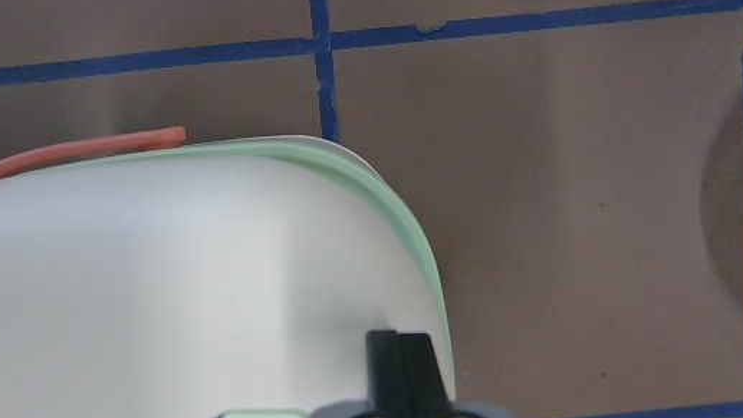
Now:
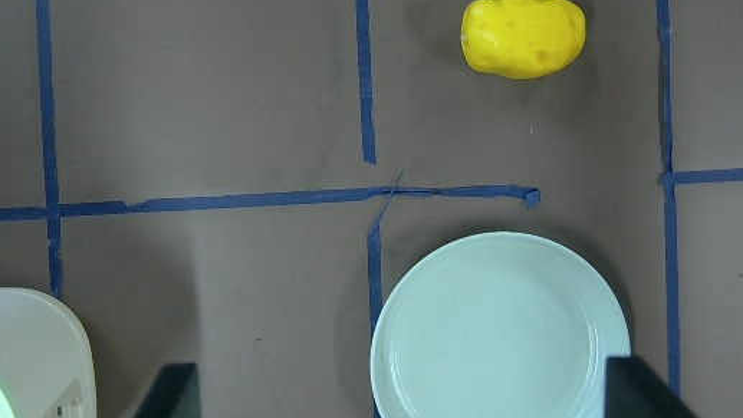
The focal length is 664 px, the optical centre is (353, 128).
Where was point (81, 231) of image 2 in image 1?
[360, 68]
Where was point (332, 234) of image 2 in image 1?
[696, 58]
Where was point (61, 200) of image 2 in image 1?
[332, 27]
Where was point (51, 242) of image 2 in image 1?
[321, 83]
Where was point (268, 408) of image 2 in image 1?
[615, 297]
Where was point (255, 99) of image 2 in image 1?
out of view
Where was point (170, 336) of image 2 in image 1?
[483, 205]
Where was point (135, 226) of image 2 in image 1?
[432, 57]
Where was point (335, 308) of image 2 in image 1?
[702, 158]
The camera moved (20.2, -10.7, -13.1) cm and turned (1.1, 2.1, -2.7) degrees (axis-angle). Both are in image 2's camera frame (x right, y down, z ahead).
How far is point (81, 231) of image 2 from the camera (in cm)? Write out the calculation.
Same point in image 1: (360, 68)
Lens distortion: small
Without the rotation = (360, 68) rotated by (-1.1, -2.1, 2.7) degrees = (338, 81)
Parallax in x = 338 − 81 = 257 px
Pixels from centre = 338 − 353 = -15 px
Depth = (focal length × move right − pixels from centre × move ahead) ÷ parallax = (664 × 20.2 − (-15) × (-13.1)) ÷ 257 = (13412.8 − 196.5) ÷ 257 = 13216.3 ÷ 257 = 51.4 cm
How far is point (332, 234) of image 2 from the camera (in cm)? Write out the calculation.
Same point in image 1: (696, 58)
Lens distortion: small
Without the rotation = (696, 58) rotated by (-1.1, -2.1, 2.7) degrees = (668, 87)
Parallax in x = 668 − 332 = 336 px
Pixels from centre = 668 − 353 = 315 px
Depth = (focal length × move right − pixels from centre × move ahead) ÷ parallax = (664 × 20.2 − 315 × (-13.1)) ÷ 336 = (13412.8 − (-4126.5)) ÷ 336 = 17539.3 ÷ 336 = 52.2 cm
